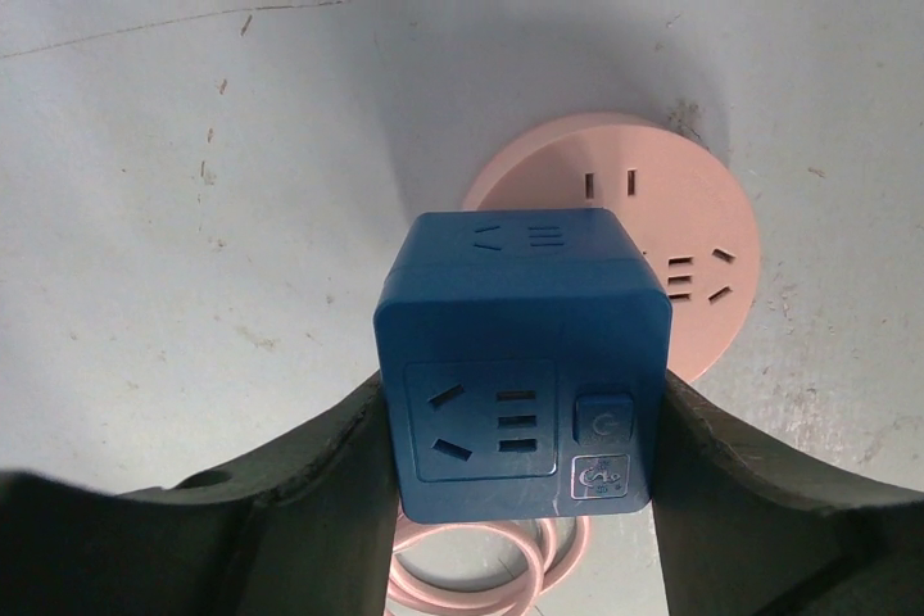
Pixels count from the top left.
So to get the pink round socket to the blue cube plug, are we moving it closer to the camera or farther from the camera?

Closer

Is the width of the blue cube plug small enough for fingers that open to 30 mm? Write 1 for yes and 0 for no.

0

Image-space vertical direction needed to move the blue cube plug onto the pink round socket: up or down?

Up

